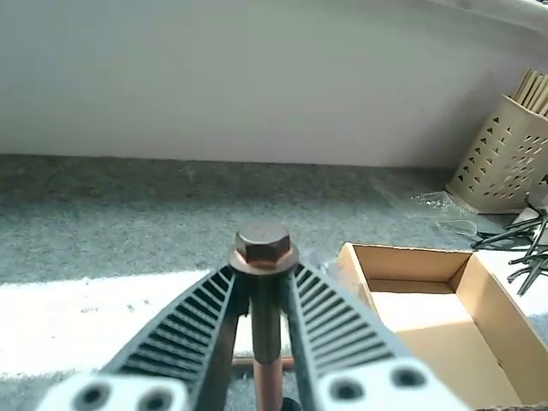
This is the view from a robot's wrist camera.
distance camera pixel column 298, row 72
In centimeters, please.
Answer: The camera is 46.1 cm from pixel column 298, row 72.
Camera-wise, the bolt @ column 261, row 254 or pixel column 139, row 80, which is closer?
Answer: The bolt @ column 261, row 254 is the nearer one.
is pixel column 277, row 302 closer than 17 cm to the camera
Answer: yes
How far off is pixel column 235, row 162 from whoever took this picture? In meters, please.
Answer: 0.515 m from the camera.
